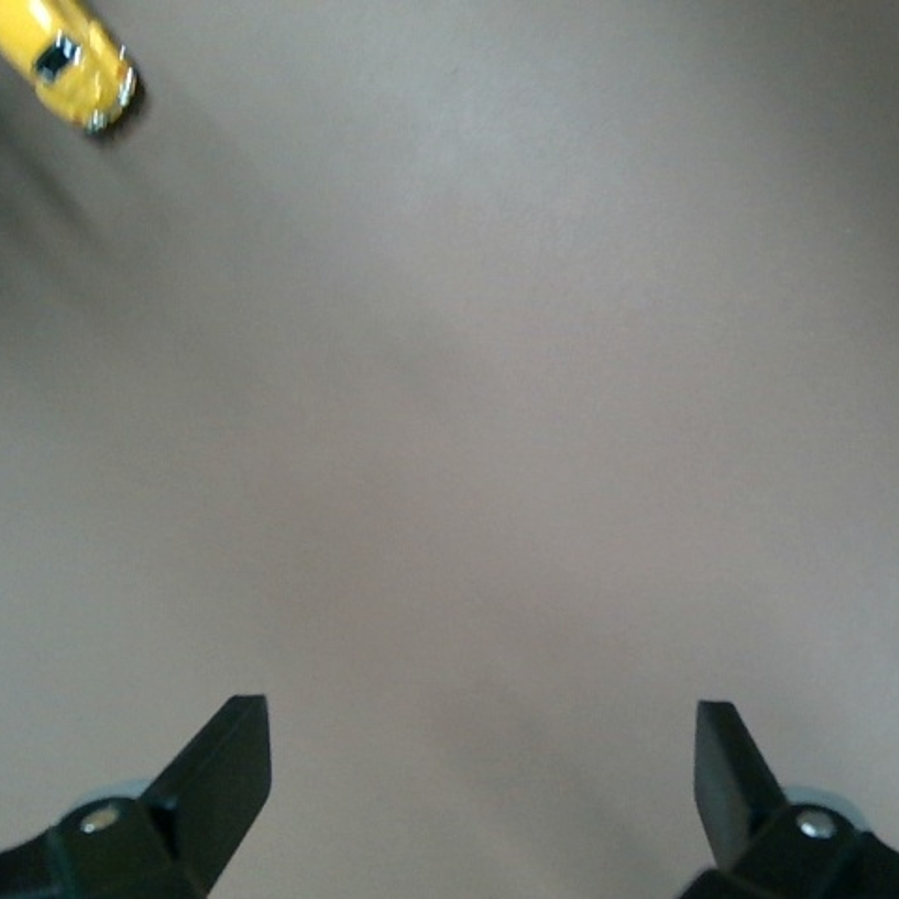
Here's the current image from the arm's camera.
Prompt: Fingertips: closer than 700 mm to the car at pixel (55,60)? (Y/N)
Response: Y

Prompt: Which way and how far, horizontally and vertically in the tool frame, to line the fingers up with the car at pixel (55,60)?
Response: left: 224 mm, then up: 229 mm

